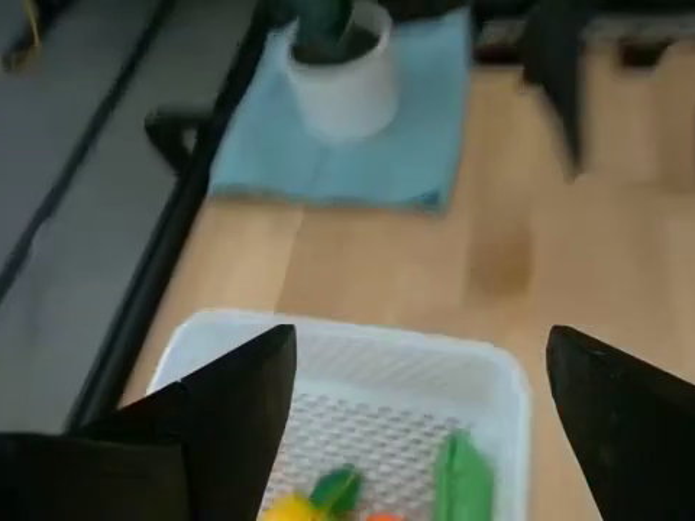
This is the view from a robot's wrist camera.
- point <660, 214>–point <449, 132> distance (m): 0.178
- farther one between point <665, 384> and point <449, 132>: point <449, 132>
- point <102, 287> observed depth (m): 1.484
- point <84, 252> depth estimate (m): 1.575
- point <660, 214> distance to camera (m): 0.332
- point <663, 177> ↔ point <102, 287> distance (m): 1.517
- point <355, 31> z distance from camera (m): 0.386
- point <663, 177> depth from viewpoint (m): 0.346
